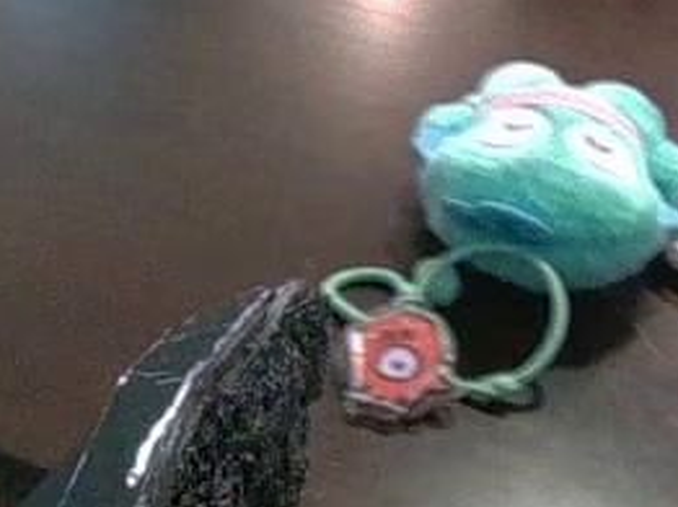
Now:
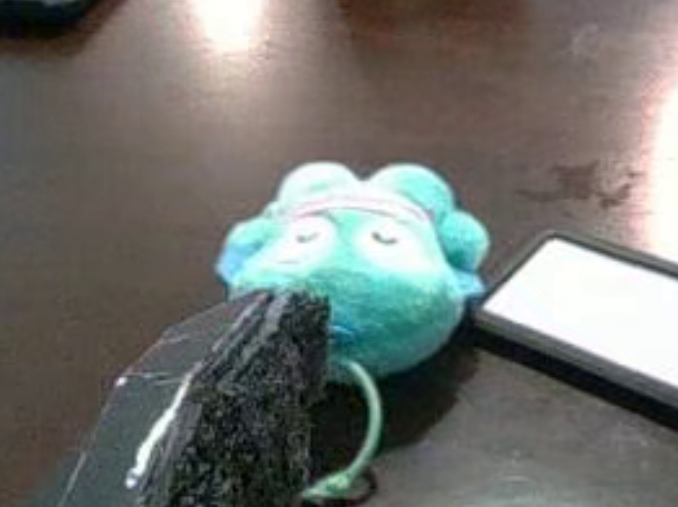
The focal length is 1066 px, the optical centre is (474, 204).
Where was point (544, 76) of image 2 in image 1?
out of view
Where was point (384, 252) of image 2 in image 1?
[597, 157]
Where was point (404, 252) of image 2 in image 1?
[617, 163]
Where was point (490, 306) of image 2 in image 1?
out of view
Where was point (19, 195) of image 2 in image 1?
[210, 40]
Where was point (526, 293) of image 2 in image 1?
out of view
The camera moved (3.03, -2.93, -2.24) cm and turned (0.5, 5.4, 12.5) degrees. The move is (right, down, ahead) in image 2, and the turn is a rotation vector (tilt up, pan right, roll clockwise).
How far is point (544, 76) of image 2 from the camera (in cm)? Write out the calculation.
In image 1: out of view, so can't triangulate
Depth: about 52.8 cm
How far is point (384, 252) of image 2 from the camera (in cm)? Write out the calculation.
In image 1: (597, 157)
Lens distortion: small
Without the rotation = (597, 157) rotated by (-0.5, -5.4, -12.5) degrees = (485, 152)
Parallax in x = 485 - 384 = 101 px
Pixels from centre = 485 - 474 = 11 px
Depth = (focal length * move right - pixels from centre * move ahead) / parallax = (1066 * 3.03 - 11 * (-2.24)) / 101 = (3229.98 - (-24.64)) / 101 = 3254.62 / 101 = 32.2 cm
